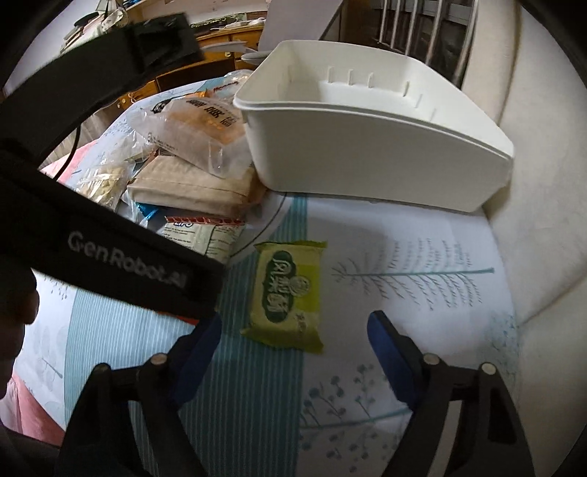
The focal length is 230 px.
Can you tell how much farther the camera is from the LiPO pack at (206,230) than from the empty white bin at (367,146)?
0.9 inches.
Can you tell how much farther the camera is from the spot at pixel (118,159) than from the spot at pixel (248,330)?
2.9 inches.
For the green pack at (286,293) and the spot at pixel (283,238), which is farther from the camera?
The spot at pixel (283,238).
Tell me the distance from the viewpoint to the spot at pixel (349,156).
5.5 inches.
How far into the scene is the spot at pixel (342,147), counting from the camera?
5.3 inches.
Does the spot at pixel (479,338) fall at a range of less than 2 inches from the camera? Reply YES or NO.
NO.
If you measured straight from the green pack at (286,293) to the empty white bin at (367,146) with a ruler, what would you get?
4.2 inches.
